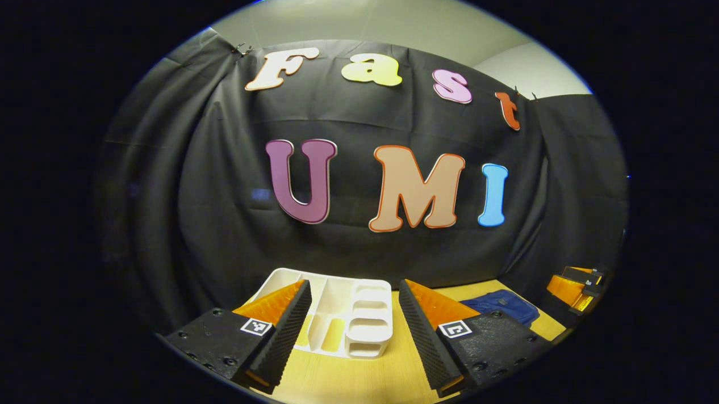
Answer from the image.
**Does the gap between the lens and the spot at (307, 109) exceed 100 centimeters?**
no

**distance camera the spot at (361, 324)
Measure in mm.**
358 millimeters or so.

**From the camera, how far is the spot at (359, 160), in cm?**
Approximately 58.0 centimeters.

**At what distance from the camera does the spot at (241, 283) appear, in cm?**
It's roughly 61.0 centimeters from the lens.

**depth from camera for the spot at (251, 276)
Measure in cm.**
Around 65.0 centimeters.

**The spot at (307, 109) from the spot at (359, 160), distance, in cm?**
About 28.6 centimeters apart.

